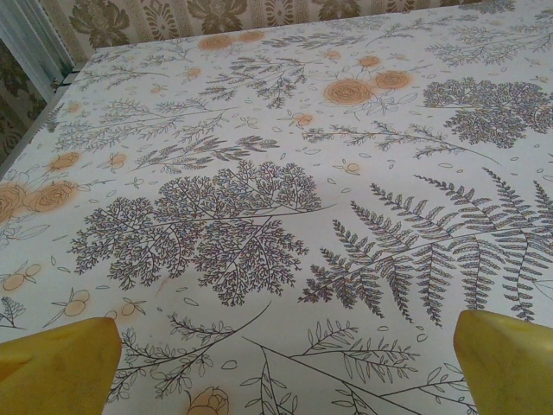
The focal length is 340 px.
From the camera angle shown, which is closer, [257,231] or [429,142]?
[257,231]

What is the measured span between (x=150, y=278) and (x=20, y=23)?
37.4cm

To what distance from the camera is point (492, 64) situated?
0.951 ft

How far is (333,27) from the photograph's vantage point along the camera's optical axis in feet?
1.224

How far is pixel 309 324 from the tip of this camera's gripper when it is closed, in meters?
0.070

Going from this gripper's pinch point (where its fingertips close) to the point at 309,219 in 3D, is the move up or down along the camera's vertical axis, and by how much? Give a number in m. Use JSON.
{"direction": "up", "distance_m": 0.028}

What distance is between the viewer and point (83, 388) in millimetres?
80

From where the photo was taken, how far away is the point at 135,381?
15.1 centimetres

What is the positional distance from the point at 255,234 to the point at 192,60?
247mm

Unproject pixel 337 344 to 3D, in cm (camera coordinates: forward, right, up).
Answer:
(15.2, 2.6, -6.2)

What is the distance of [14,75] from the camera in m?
0.379

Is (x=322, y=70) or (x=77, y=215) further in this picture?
(x=322, y=70)

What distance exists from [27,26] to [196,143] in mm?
294

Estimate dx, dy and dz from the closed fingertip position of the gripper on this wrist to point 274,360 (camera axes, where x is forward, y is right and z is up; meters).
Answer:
(0.057, -0.004, -0.034)

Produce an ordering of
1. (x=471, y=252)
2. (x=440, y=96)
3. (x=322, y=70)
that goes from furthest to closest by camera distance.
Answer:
(x=322, y=70), (x=440, y=96), (x=471, y=252)

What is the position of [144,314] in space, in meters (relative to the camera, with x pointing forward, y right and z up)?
(0.172, -0.069, -0.054)

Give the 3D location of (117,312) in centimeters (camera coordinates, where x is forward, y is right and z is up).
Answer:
(17.4, -8.4, -5.4)

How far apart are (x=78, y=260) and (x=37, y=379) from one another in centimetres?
15.1

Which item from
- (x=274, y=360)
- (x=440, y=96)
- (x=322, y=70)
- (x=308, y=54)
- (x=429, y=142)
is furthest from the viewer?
(x=308, y=54)

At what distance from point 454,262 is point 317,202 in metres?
0.082

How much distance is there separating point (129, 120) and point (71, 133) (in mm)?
50

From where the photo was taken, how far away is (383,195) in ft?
0.679

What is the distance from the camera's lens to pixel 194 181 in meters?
0.232

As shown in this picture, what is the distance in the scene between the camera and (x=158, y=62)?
1.185ft

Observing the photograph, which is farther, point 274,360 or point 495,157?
point 495,157

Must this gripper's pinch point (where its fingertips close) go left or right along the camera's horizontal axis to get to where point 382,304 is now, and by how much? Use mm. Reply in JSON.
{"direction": "right", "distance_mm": 48}

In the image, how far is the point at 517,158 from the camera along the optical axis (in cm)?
21.5
